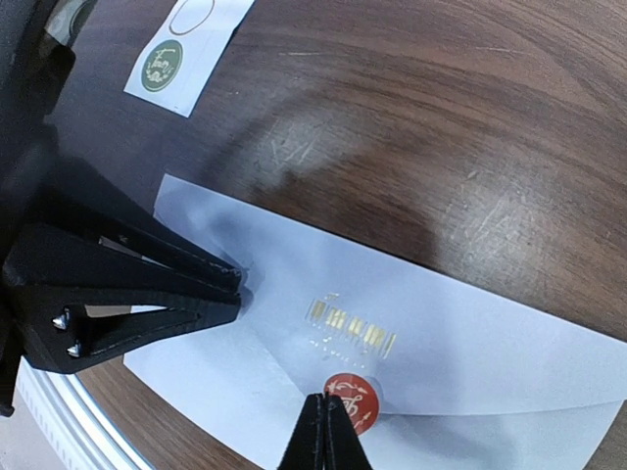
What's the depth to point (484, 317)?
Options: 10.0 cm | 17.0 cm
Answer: 10.0 cm
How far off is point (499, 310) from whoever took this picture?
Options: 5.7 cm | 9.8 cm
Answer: 9.8 cm
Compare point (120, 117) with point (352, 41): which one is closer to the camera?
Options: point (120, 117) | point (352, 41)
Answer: point (352, 41)
